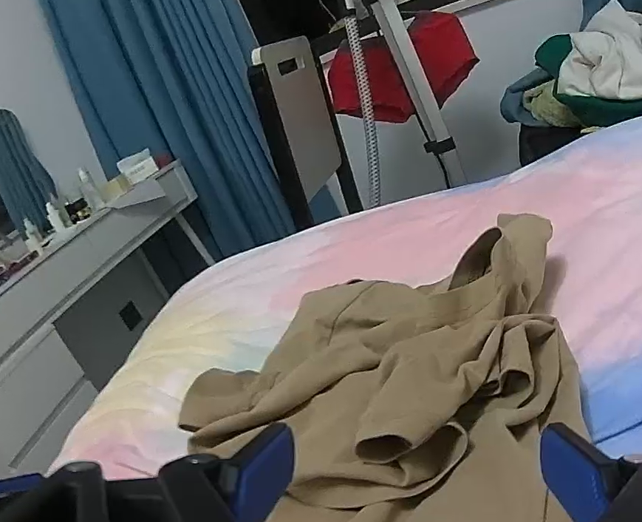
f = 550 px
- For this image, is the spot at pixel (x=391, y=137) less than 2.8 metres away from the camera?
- Yes
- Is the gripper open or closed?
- It's open.
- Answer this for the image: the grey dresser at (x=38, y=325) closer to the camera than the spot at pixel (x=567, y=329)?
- No
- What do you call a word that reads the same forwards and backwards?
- It is called a palindrome.
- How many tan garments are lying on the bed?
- There is one tan garment on the bed.
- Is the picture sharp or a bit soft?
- A bit soft.
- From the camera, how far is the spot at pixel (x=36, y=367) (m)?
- Approximately 1.27 metres
